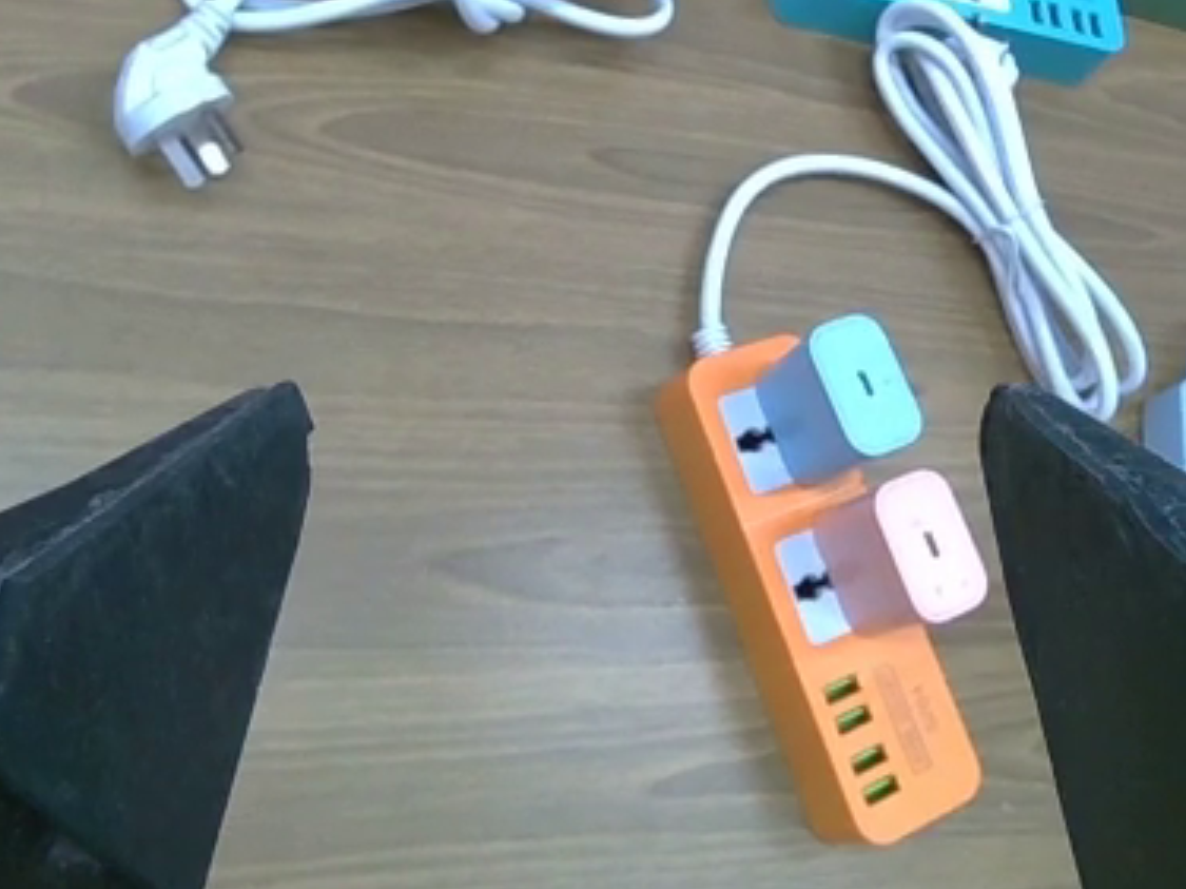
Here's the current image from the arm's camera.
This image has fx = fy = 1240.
Input: If I flick the orange power strip sideways toward whichever left-or-right border of the image is closest, does it go left or right?
Output: right
Input: Would the centre of the photo get closer to the pink plug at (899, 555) if the pink plug were nudged slightly leftward?
Output: yes
